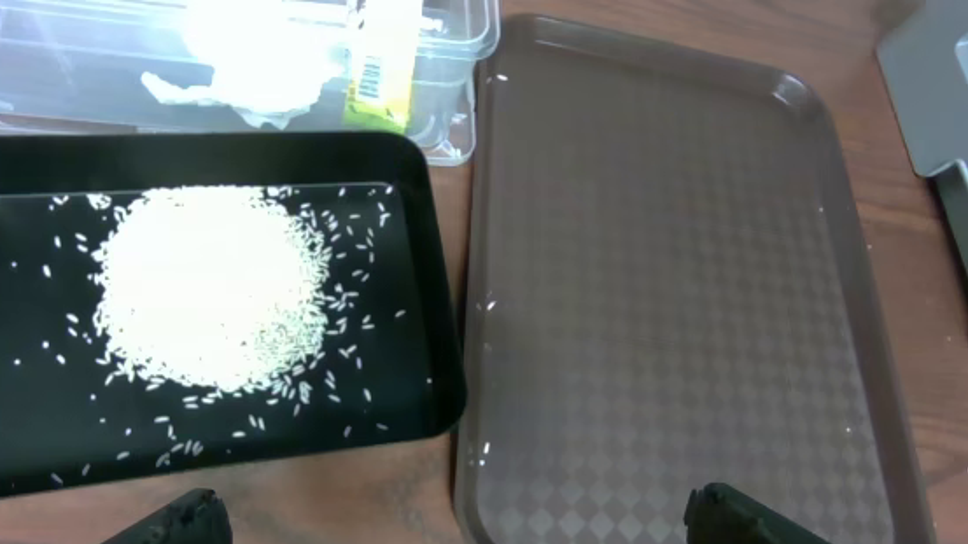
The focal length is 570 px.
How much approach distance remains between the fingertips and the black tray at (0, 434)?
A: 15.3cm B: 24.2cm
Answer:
A
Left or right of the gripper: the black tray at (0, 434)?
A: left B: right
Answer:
A
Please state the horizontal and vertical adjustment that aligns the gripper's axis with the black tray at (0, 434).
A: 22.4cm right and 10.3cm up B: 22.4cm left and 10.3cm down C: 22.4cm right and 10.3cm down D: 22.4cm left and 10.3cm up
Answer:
B
